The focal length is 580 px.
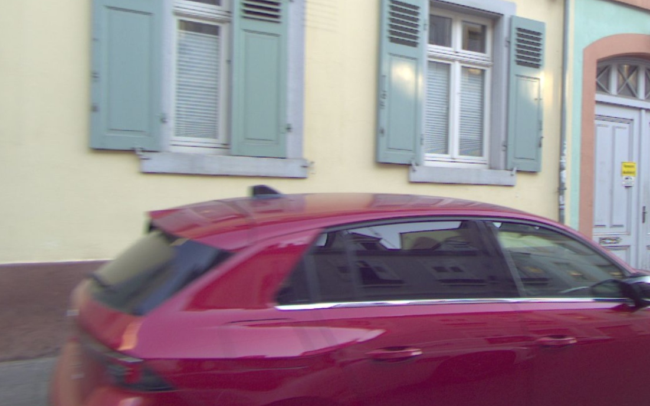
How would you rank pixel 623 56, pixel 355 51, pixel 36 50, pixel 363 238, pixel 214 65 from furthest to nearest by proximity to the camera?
pixel 623 56
pixel 355 51
pixel 214 65
pixel 36 50
pixel 363 238

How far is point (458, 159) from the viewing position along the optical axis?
22.1 feet

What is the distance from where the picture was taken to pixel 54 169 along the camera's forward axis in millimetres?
5022

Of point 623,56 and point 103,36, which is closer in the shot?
point 103,36

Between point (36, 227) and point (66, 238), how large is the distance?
228 mm

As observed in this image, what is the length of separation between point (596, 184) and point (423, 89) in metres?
3.02

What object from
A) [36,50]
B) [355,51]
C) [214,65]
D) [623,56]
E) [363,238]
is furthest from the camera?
[623,56]

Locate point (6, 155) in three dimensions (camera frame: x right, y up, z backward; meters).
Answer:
(-2.41, 0.35, -4.89)

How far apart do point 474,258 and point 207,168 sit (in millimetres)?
3350

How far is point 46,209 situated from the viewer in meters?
5.00

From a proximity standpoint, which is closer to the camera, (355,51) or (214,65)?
(214,65)

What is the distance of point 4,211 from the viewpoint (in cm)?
490

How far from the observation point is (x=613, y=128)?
7.78 meters

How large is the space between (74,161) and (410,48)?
131 inches

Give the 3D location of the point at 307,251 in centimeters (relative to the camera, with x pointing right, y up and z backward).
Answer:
(-6, -20, -252)

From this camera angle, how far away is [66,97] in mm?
5039

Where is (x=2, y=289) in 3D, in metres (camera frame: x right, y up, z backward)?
(-2.41, -0.63, -4.88)

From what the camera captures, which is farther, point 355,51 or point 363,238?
point 355,51

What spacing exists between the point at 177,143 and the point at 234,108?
1.95 ft

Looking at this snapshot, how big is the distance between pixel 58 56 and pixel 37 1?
425 millimetres

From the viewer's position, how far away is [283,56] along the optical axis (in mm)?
5660

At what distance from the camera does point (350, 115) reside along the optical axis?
597 centimetres

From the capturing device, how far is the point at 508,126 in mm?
6673
